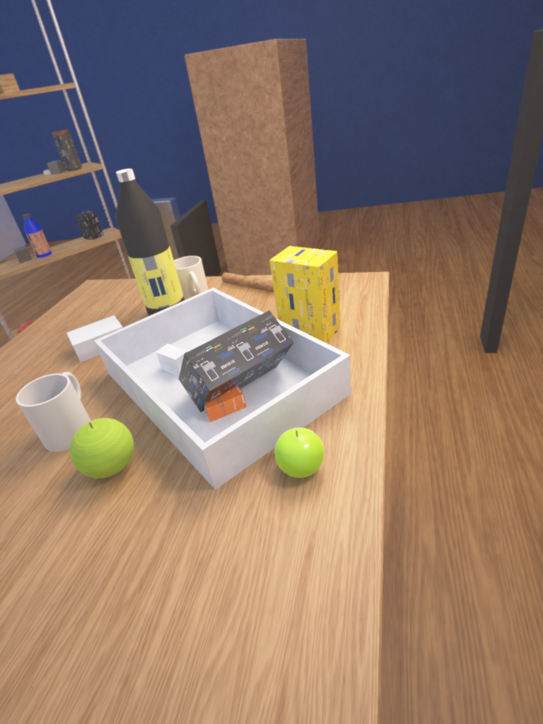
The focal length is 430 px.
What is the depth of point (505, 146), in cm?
360.4
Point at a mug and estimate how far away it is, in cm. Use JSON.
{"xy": [191, 276], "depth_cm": 98.5}
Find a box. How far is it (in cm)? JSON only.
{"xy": [91, 334], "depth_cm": 86.7}
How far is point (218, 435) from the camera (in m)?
0.53
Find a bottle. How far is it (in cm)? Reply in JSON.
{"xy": [147, 246], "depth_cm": 85.1}
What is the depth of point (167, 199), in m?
2.99
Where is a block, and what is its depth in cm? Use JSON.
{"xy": [171, 358], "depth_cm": 75.6}
